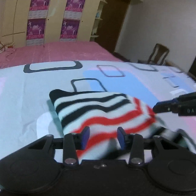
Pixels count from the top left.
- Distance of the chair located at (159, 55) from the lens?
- 211.4 cm
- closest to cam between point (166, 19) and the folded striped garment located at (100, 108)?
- The folded striped garment located at (100, 108)
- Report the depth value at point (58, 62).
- 45.1 cm
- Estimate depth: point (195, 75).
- 133.5 cm
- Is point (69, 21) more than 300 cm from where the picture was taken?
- No
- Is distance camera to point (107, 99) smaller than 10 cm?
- No
